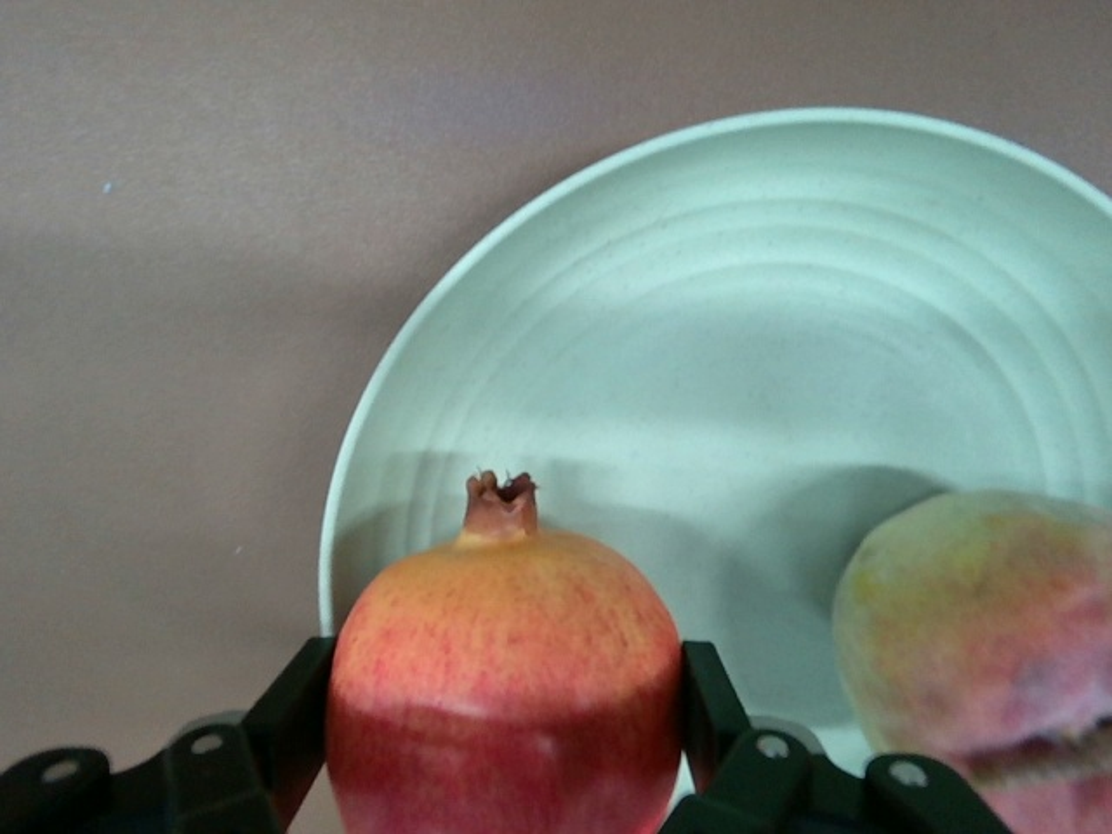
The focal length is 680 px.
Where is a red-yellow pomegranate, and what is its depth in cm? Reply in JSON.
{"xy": [504, 687], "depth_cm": 10.8}
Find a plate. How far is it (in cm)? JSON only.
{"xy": [782, 325], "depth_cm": 16.8}
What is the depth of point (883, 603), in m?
0.152
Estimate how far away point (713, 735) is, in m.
0.117
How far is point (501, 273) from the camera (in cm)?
15.1
